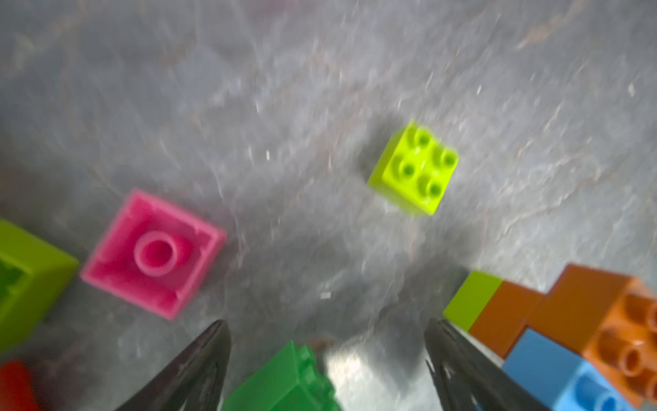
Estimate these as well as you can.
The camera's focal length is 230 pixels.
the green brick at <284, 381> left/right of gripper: left
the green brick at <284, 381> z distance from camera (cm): 9
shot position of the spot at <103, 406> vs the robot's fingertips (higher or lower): lower
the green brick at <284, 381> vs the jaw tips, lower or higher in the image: lower
